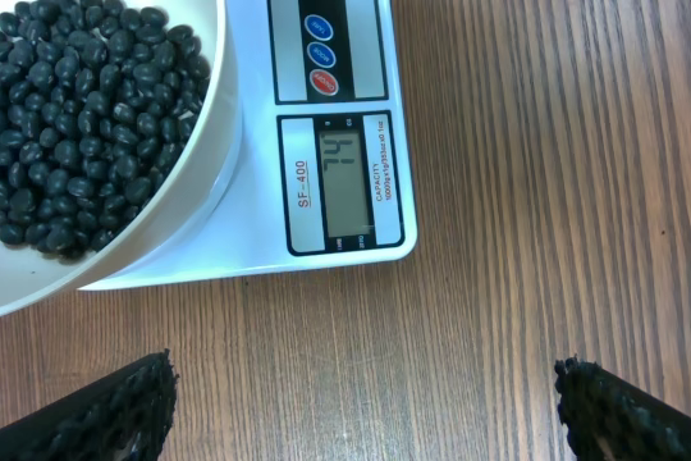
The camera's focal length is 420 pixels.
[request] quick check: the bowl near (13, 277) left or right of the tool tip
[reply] left
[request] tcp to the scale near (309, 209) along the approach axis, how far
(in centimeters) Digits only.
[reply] 11.2
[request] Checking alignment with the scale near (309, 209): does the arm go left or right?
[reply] left
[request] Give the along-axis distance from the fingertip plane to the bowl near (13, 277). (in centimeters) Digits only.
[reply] 6.3
